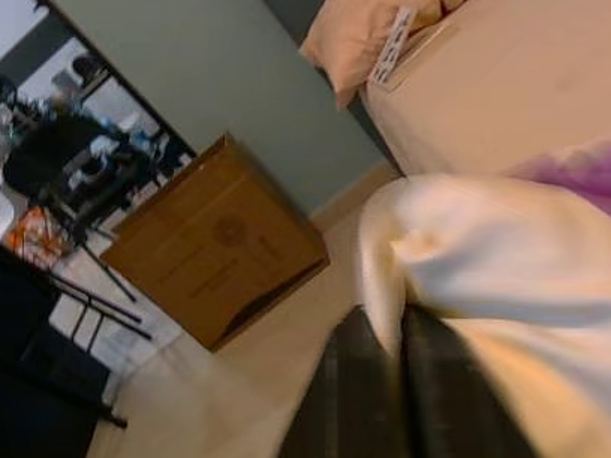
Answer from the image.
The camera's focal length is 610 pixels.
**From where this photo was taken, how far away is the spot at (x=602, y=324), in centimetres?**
about 9.1cm

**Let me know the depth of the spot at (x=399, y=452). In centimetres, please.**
about 7.2cm

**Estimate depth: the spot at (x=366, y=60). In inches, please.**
about 44.2in

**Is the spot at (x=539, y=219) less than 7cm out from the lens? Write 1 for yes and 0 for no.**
0

